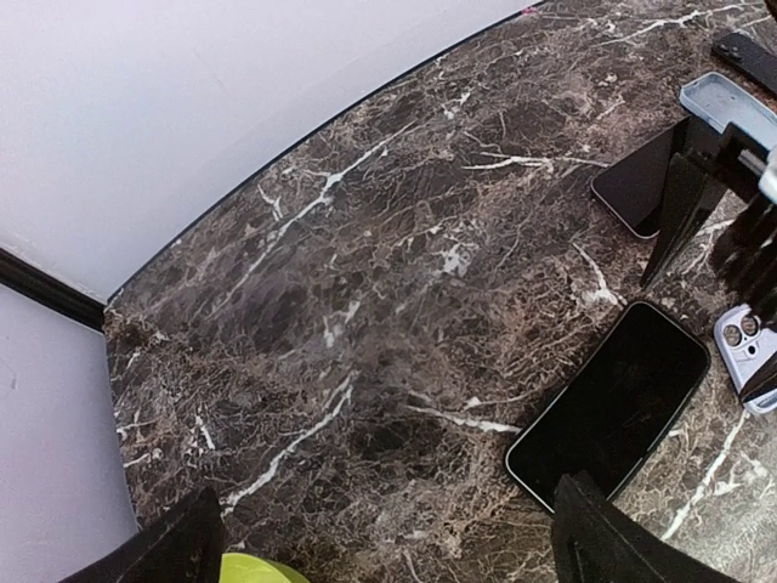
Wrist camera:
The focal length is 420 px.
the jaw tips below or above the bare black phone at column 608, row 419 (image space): below
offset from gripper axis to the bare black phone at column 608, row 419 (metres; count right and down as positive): [0.141, 0.077]
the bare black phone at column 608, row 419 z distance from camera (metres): 0.226
